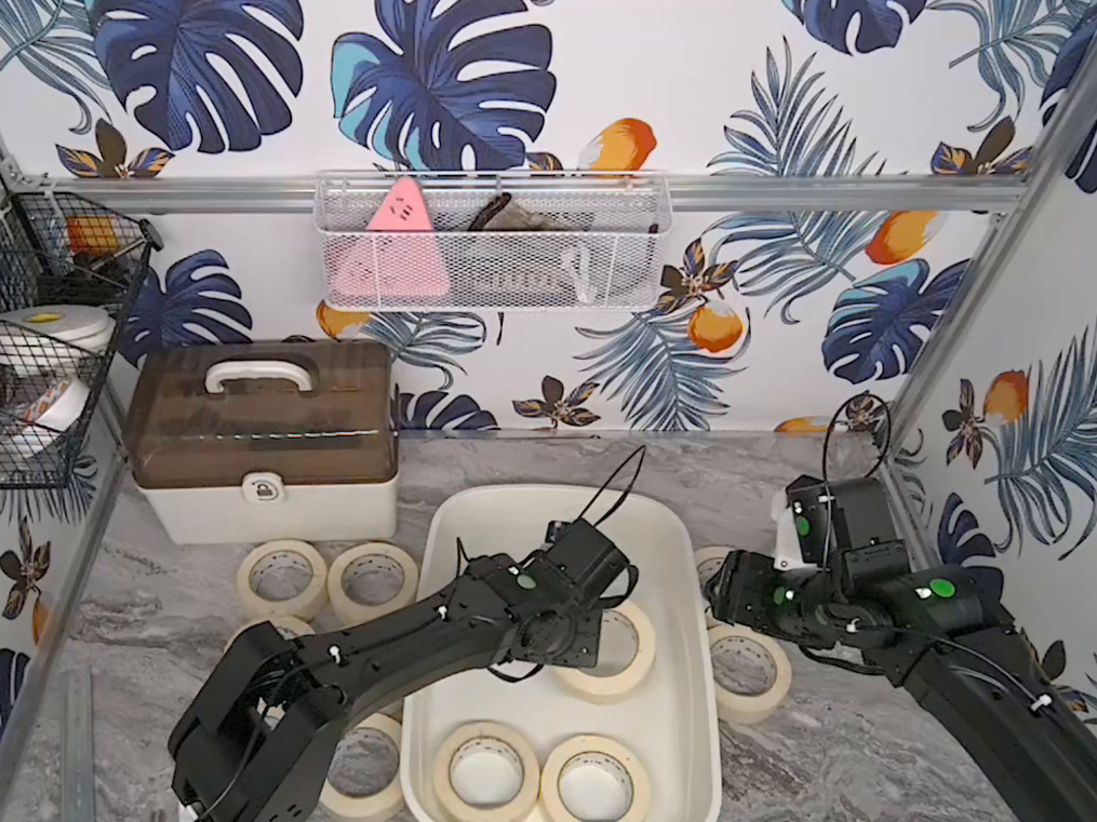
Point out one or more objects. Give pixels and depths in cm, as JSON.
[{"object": "white round item in basket", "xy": [45, 345], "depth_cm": 81.0}, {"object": "pink triangle ruler", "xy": [398, 258], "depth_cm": 88.8}, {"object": "brown lidded white toolbox", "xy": [233, 442], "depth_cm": 93.5}]
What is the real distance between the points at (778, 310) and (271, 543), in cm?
75.3
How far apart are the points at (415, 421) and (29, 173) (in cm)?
59.2
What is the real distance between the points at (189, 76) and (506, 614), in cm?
67.8
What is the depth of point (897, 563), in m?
0.594
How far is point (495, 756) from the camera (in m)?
0.903
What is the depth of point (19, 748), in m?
0.946
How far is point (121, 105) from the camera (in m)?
0.886
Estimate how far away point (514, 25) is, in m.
0.822
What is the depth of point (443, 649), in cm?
57.8
